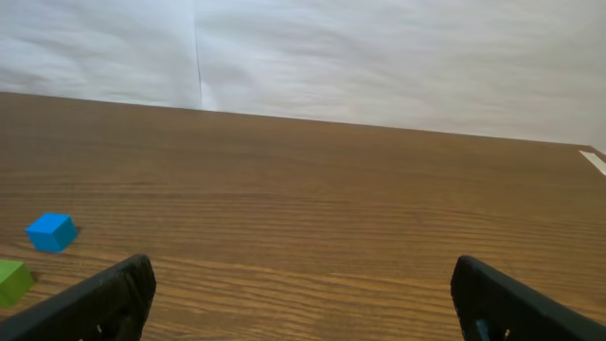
Tell me how much farther the gripper must advance to line up with the small green cube at [15, 276]. 4.2 in
Tell me the sideways offset of the blue cube at [51, 231] relative to the end effector. 9.6 in left
In the photo, does the small green cube at [15, 276] appear to the left of the hand? yes
how far is the blue cube at [51, 231] in front of gripper along the direction its pointing 6.2 in
